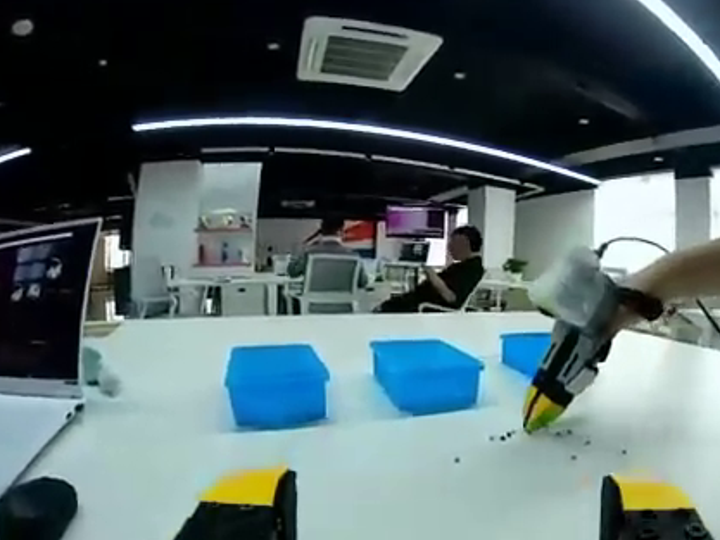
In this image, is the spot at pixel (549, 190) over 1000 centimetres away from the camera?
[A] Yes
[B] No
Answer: B
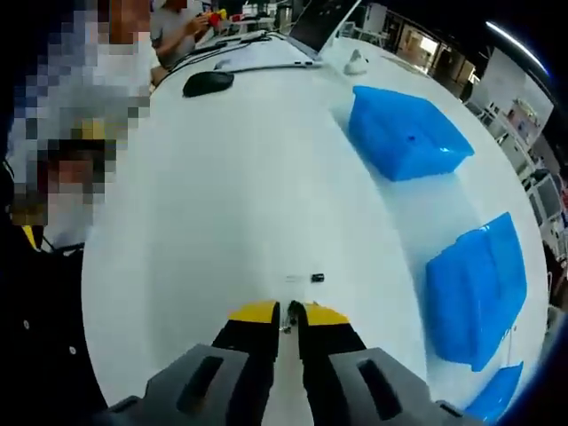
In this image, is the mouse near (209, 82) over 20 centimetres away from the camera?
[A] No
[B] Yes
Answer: B
